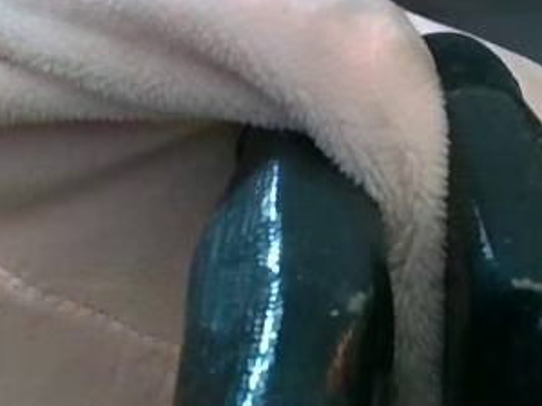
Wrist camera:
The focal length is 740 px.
(1) Does point (80, 229) lie beyond 0.071 m of the camera? Reply YES or NO.
Solution: YES.
(2) How far does the camera sit from point (408, 140)?
Solution: 0.062 m.
(3) I'd like the distance from the camera to point (6, 274).
Solution: 0.099 m.
